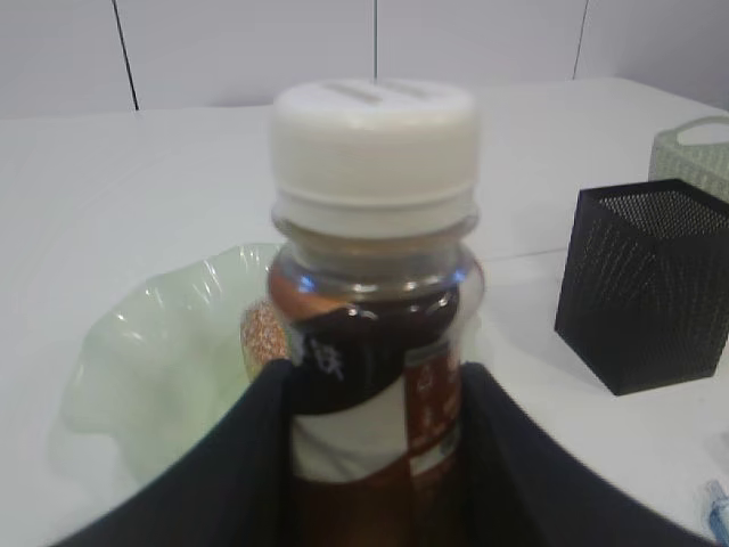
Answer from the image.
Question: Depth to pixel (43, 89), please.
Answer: 86.2 centimeters

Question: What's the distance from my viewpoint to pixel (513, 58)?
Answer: 100.6 centimeters

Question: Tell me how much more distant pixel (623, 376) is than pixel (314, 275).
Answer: 24.3 centimeters

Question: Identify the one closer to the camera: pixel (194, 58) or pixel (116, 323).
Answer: pixel (116, 323)

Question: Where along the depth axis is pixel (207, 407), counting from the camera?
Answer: 33.3 centimeters

